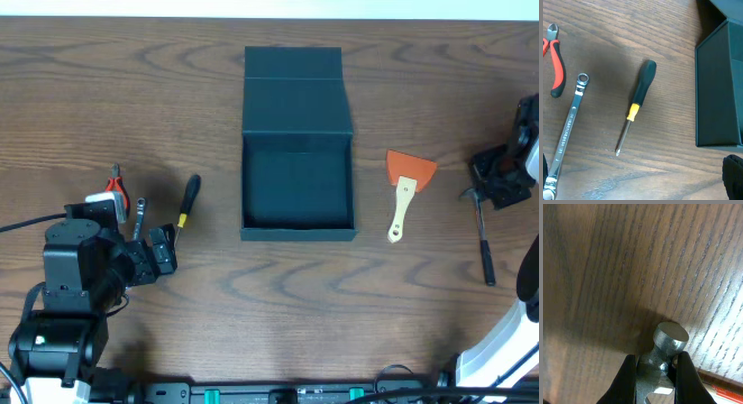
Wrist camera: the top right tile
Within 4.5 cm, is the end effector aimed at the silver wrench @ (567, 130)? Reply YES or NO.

NO

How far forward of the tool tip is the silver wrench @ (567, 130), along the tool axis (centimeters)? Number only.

11.5

